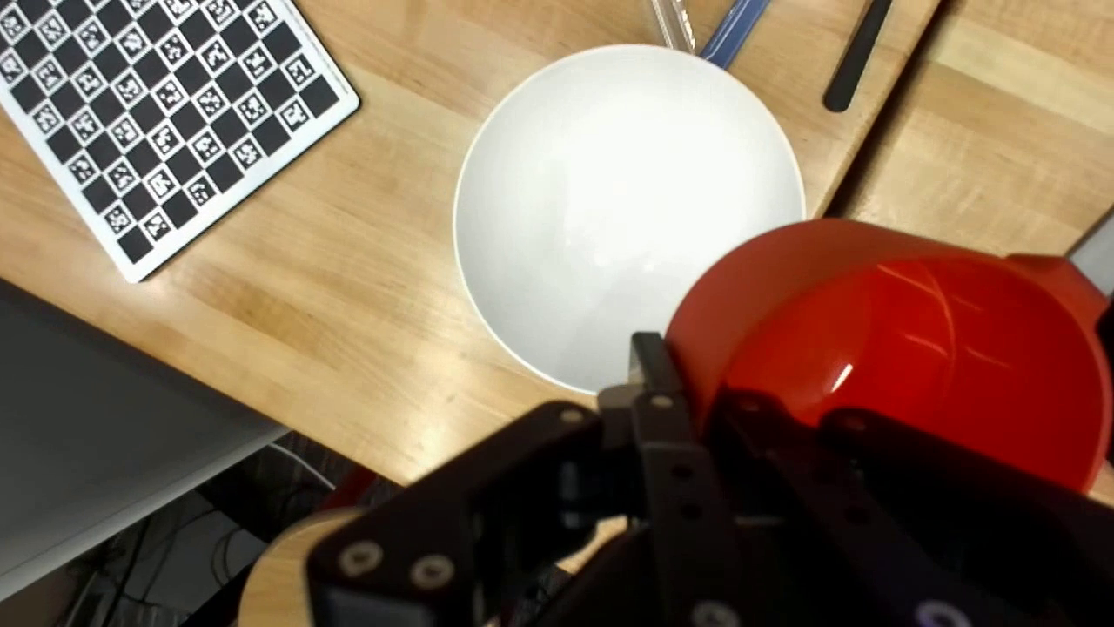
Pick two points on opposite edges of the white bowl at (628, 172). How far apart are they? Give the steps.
Physical size ≈ 17.5 cm
Edge pixels: (481, 316), (737, 81)
Size in pixels = √((737 - 481)² + (316 - 81)²) = 348 px
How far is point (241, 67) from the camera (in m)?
0.400
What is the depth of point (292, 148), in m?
0.404
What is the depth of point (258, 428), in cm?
69.8
